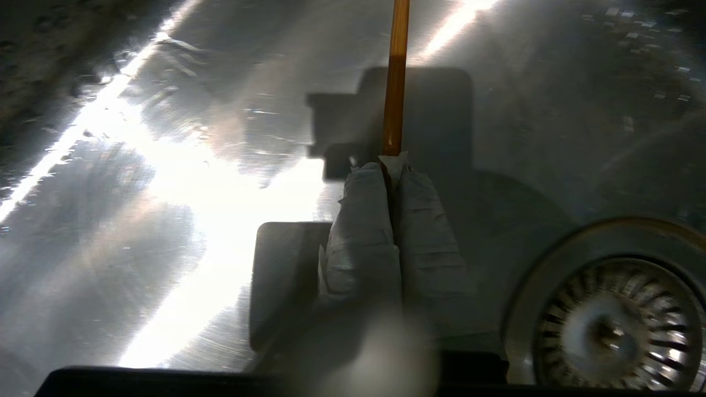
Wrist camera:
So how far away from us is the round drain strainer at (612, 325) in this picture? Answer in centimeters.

15.6 centimeters

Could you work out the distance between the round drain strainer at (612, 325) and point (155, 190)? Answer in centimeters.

20.5 centimeters

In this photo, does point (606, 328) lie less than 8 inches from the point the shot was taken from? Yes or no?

yes

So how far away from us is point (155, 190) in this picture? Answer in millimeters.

145 millimeters

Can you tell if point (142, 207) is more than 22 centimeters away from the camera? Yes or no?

no

